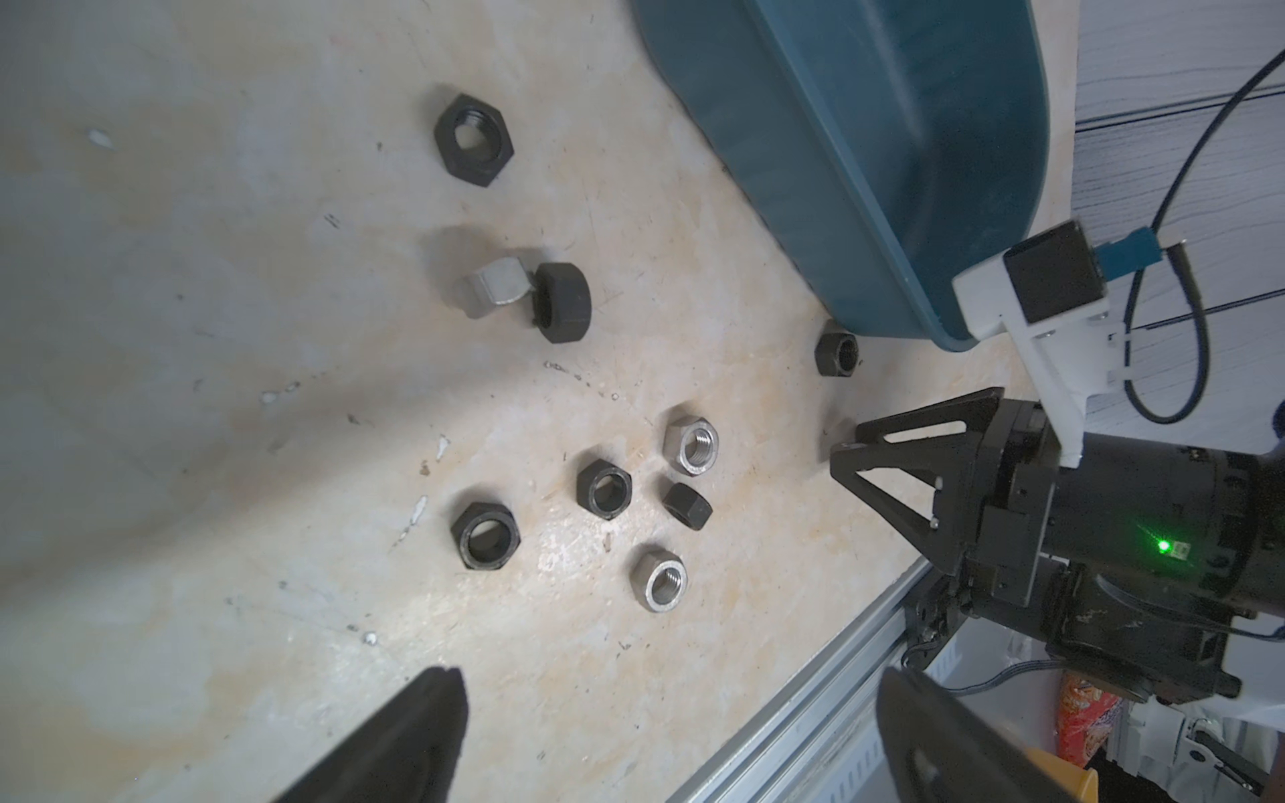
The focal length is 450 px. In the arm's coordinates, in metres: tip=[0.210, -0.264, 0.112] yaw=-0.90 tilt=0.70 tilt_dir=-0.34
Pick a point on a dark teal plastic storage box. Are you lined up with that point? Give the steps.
Dark teal plastic storage box: pixel (903, 139)
Where the gripper would land if lowered vertically: (521, 546)
Offset right in the picture ≈ 0.244 m
Offset up in the picture ≈ 0.190 m
Picture right, in the arm's axes = (cos(yaw), sin(yaw)) = (cos(-0.90), sin(-0.90)) = (0.622, -0.783)
Picture up, in the arm's axes = (-sin(yaw), cos(yaw)) = (0.783, 0.622)
Move = offset right × picture right + offset up × picture up = 0.244 × (0.622, -0.783) + 0.190 × (0.783, 0.622) = (0.301, -0.073) m
Goal = tip + move = (0.210, -0.264) + (0.301, -0.073) = (0.511, -0.337) m
Distance to move = √(0.301² + (-0.073)²) = 0.310 m
Lined up (within 0.02 m)? 0.310 ≥ 0.02, so no
